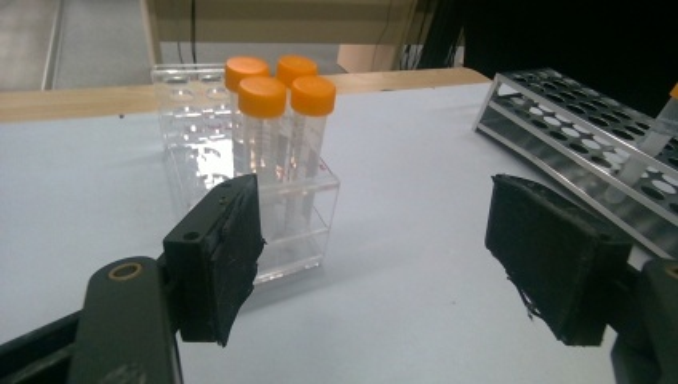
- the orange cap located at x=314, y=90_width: 2 cm
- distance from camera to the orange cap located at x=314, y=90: 16 cm
